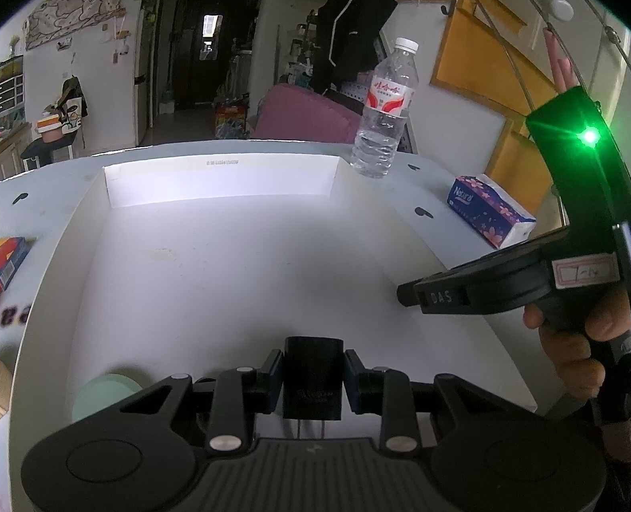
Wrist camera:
Depth comparison between the surface at [299, 350] and the white cardboard box @ [218, 184]: which is farther?
Answer: The white cardboard box @ [218, 184].
Depth comparison between the surface at [277, 143] and the black plug-in charger @ [313, 379]: which is farther?
Answer: The surface at [277, 143].
Depth comparison between the surface at [308, 436] and the surface at [438, 205]: which is farther?
Answer: The surface at [438, 205].
Depth comparison between the surface at [473, 154] and the surface at [234, 69]: which is farther?
Answer: The surface at [234, 69].
From the camera, how far is the surface at [177, 154]?
Answer: 38.6cm.
